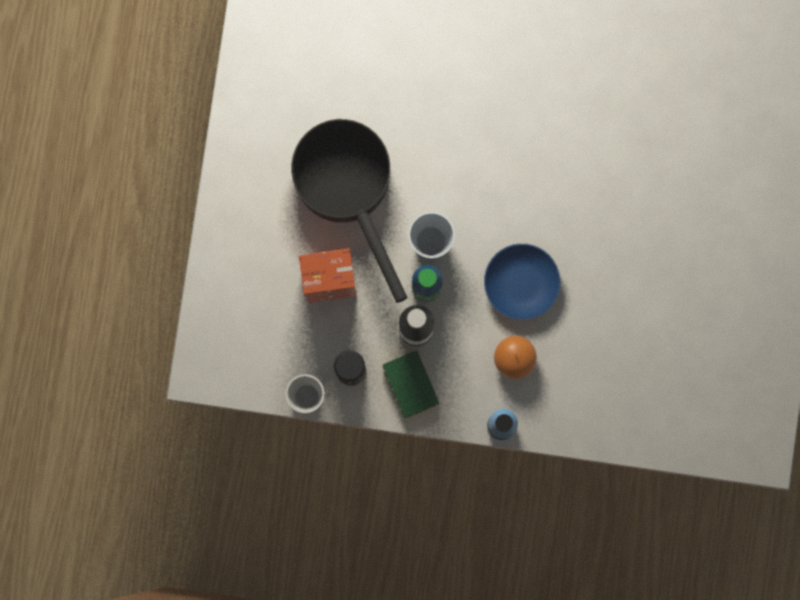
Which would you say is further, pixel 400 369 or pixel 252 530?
pixel 252 530

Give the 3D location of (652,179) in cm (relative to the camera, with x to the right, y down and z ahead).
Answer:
(43.9, -20.9, 451.0)

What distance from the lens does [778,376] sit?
4479mm

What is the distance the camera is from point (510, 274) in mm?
4492

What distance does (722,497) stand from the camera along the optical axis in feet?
16.758

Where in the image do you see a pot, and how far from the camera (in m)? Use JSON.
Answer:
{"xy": [346, 181], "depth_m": 4.507}

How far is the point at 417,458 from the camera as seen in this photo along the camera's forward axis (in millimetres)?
5116

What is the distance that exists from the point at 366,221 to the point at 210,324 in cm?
33.3

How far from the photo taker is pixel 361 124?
4.424 metres

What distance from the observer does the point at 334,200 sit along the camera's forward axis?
4504 millimetres

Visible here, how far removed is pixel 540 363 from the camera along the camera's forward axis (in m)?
4.482

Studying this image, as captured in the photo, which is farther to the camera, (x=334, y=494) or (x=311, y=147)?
(x=334, y=494)

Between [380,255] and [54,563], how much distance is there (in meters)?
1.128

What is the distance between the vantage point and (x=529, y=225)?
4.503 metres

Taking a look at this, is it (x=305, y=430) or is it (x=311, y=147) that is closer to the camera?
(x=311, y=147)

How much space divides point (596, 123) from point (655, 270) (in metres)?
0.276

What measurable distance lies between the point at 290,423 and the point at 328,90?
0.858m

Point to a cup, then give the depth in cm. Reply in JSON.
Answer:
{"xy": [305, 393], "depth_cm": 447.5}

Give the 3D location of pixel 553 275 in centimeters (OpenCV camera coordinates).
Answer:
(26.5, -4.2, 447.7)
